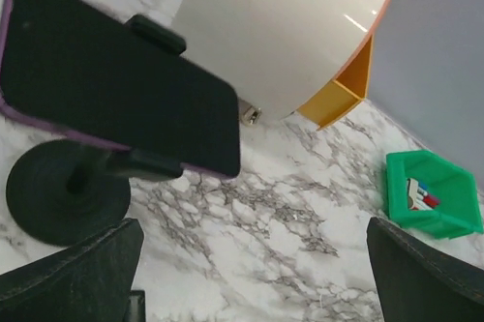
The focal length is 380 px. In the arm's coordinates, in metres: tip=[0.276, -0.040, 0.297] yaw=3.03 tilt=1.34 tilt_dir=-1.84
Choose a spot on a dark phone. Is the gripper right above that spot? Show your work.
Dark phone: pixel (113, 87)
Going straight down, the gripper lands at: (98, 298)
Offset right in the picture ≈ -0.054 m, ignoring height (the point only appears right of the landing spot because of the viewpoint)
Offset up in the picture ≈ 0.075 m
Picture right, in the arm's axes = (cos(yaw), sin(yaw)) = (cos(3.03), sin(3.03)) = (-0.994, 0.111)
Picture up, in the arm's axes = (-sin(yaw), cos(yaw)) = (-0.111, -0.994)
Move = offset right × picture right + offset up × picture up = -0.054 × (-0.994, 0.111) + 0.075 × (-0.111, -0.994) = (0.045, -0.081) m
New position = tip + move = (0.276, -0.040) + (0.045, -0.081) = (0.321, -0.121) m
Length of the move = √(0.045² + (-0.081)²) = 0.093 m
Lined up (within 0.02 m)? 0.093 ≥ 0.02, so no
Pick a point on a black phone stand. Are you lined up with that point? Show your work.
Black phone stand: pixel (61, 193)
Going straight down, the gripper lands at: (98, 298)
Offset right in the picture ≈ -0.054 m
Offset up in the picture ≈ 0.092 m
Picture right, in the arm's axes = (cos(yaw), sin(yaw)) = (cos(3.03), sin(3.03)) = (-0.994, 0.111)
Picture up, in the arm's axes = (-sin(yaw), cos(yaw)) = (-0.111, -0.994)
Move = offset right × picture right + offset up × picture up = -0.054 × (-0.994, 0.111) + 0.092 × (-0.111, -0.994) = (0.043, -0.097) m
New position = tip + move = (0.276, -0.040) + (0.043, -0.097) = (0.319, -0.137) m
Length of the move = √(0.043² + (-0.097)²) = 0.106 m
Lined up (within 0.02 m)? 0.106 ≥ 0.02, so no
